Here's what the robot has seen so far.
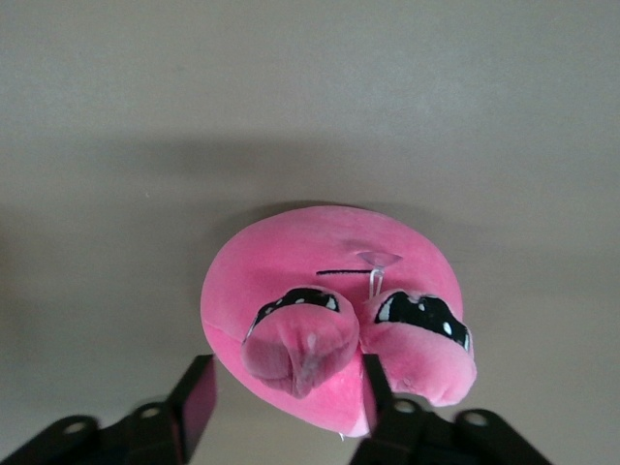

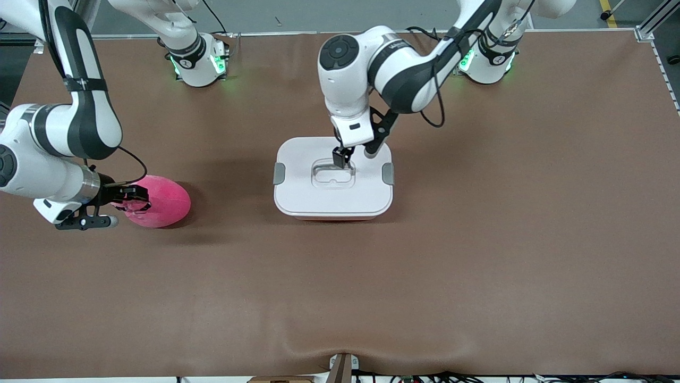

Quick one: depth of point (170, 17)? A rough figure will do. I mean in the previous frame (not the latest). 28cm
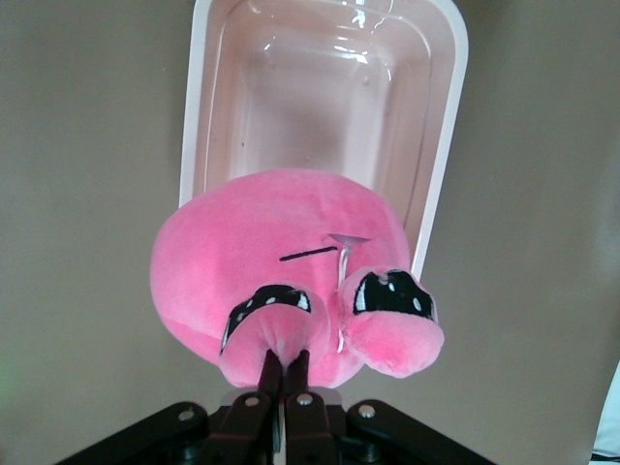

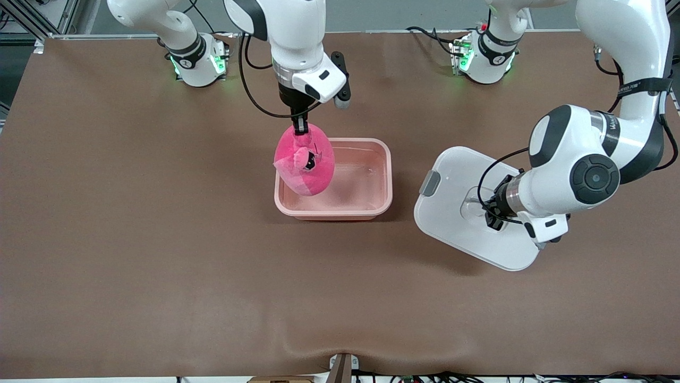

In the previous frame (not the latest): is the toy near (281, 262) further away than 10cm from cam Yes
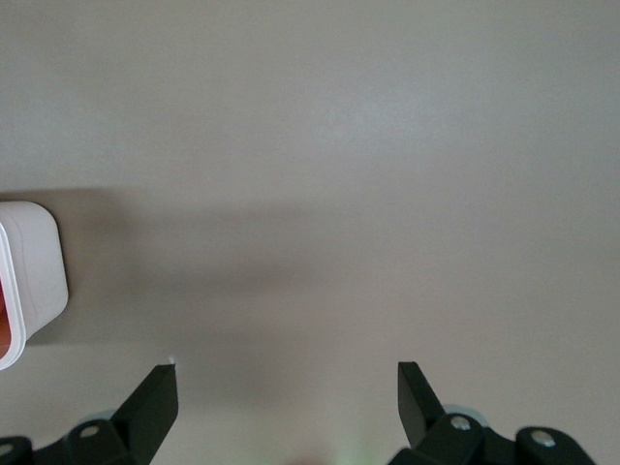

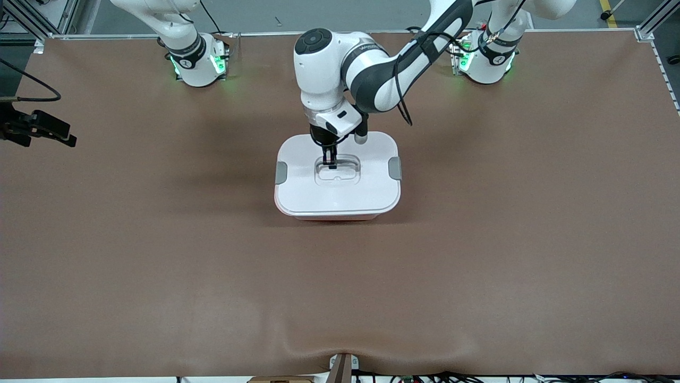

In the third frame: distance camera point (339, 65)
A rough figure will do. 44cm
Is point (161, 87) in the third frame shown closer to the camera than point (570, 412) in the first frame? No
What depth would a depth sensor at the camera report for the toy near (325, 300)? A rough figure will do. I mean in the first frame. 17cm
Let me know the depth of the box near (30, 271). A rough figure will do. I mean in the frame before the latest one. 51cm
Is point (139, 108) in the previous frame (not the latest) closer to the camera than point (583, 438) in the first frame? No
